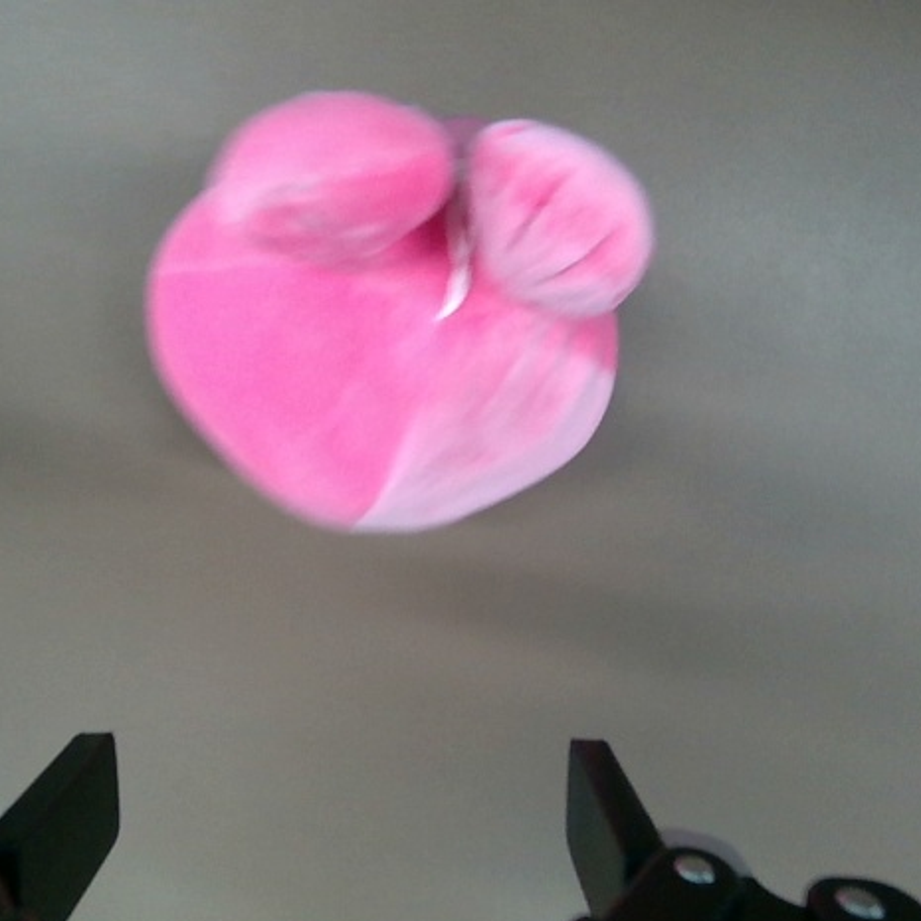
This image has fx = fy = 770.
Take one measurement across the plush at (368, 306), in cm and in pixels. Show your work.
Actual size ≈ 17.8 cm
Edge pixels: (159, 246), (612, 376)
Size in the image = √((612 − 159)² + (376 − 246)²) = 471 px
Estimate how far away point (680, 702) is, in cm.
44.4
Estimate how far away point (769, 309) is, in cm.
37.7
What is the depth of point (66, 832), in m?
0.127
